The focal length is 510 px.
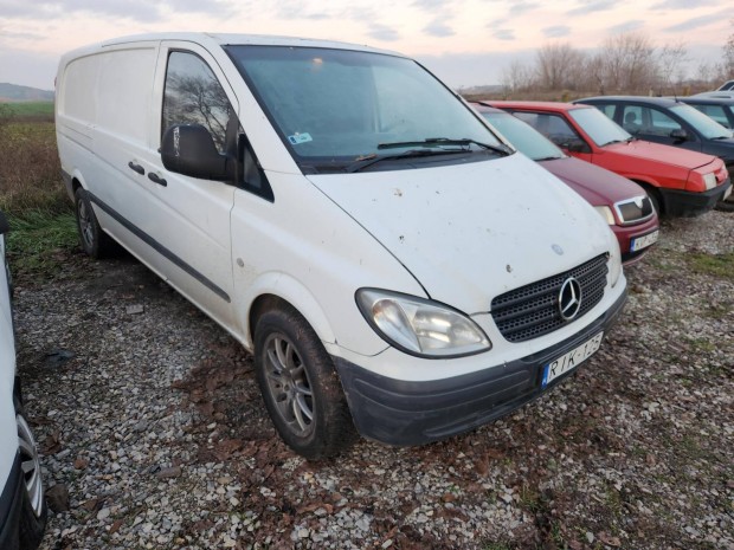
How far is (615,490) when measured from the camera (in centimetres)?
233

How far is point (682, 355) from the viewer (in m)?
3.51

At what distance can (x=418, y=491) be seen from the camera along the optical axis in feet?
7.54

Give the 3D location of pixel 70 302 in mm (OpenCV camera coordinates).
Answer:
(-2410, 221, 4129)

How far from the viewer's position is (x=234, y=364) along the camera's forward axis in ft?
10.6

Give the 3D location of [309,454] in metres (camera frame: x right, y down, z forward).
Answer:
(-0.27, 0.83, 2.35)

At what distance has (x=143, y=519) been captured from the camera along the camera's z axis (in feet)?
6.97

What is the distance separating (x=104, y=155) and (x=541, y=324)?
11.2 ft

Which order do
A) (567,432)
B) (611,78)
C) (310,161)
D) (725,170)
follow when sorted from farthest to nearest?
(611,78) → (725,170) → (567,432) → (310,161)

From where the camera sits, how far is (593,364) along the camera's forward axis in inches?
131

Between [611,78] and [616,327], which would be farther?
[611,78]

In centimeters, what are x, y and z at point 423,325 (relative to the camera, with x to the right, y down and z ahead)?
(21, 19, 190)

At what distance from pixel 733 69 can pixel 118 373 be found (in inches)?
1750

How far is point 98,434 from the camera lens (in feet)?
8.57

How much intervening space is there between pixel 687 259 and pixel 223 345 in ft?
16.1

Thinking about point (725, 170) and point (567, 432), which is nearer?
point (567, 432)

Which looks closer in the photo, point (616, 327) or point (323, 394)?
point (323, 394)

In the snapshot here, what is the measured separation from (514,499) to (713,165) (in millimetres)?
5922

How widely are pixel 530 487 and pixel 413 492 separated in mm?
543

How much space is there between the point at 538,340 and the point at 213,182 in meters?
1.75

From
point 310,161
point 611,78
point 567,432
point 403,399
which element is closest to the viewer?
point 403,399

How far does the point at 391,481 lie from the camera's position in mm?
2348

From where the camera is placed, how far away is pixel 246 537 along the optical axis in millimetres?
2047
